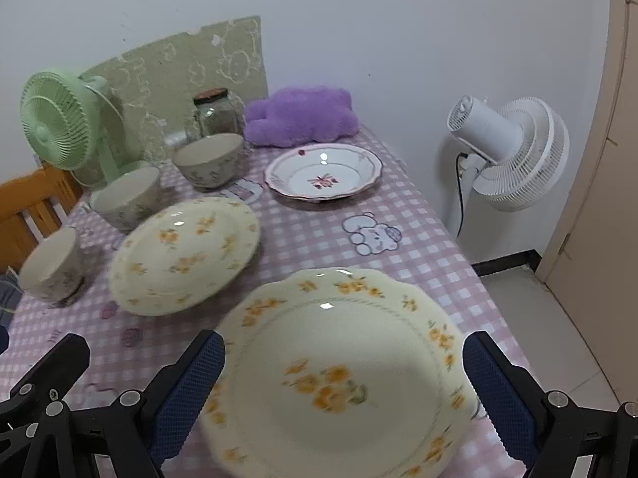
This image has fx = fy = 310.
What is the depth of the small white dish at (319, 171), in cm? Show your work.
Real size ≈ 17.8 cm
Opposite edges: (265, 180), (381, 163)
Size in the image = √((381 − 265)² + (180 − 163)²) = 117 px
Depth = focal length × real size ÷ size in the image = 310 × 17.8 ÷ 117 = 47.2 cm
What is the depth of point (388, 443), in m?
0.20
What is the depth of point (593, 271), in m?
0.90
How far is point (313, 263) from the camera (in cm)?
35.1
